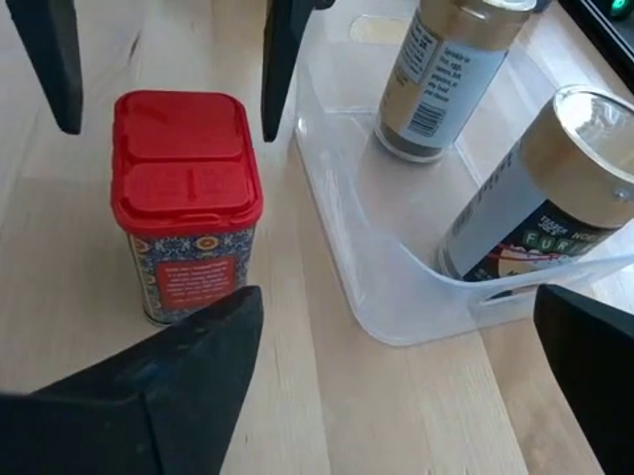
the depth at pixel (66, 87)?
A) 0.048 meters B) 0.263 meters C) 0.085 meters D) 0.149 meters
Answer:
D)
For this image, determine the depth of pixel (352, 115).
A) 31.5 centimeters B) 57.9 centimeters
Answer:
A)
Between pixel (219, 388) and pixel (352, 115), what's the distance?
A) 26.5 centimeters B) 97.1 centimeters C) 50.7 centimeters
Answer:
A)
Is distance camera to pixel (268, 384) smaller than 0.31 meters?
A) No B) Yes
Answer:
B)
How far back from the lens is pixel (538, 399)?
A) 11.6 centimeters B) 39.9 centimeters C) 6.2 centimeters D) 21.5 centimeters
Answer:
D)
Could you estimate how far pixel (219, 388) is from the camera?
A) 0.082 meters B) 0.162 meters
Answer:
A)
